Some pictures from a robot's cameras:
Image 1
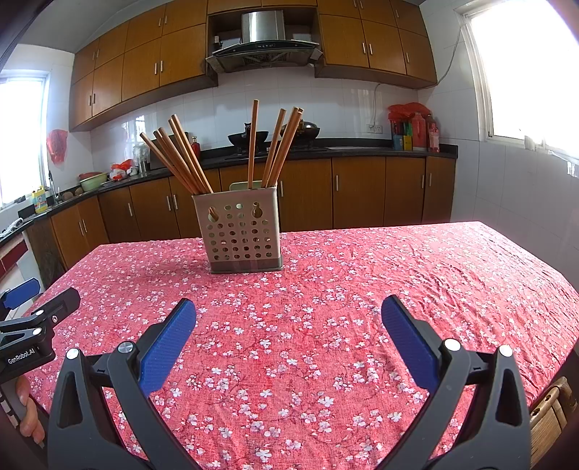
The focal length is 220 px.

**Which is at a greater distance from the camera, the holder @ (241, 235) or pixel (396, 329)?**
holder @ (241, 235)

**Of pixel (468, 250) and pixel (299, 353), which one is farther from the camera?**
pixel (468, 250)

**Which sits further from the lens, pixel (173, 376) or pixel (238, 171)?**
pixel (238, 171)

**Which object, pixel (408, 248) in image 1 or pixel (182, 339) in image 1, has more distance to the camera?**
pixel (408, 248) in image 1

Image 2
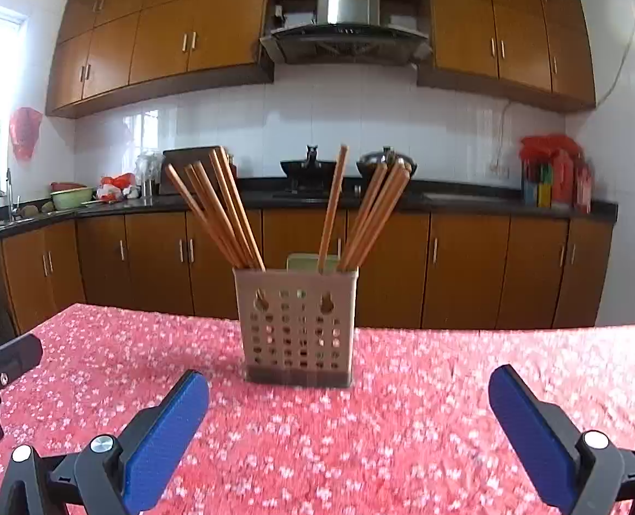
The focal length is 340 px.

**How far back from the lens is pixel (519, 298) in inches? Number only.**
58.8

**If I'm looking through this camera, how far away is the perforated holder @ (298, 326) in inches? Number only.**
14.0

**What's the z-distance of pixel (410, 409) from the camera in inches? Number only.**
12.8

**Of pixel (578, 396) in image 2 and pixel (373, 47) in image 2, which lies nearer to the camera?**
pixel (578, 396) in image 2

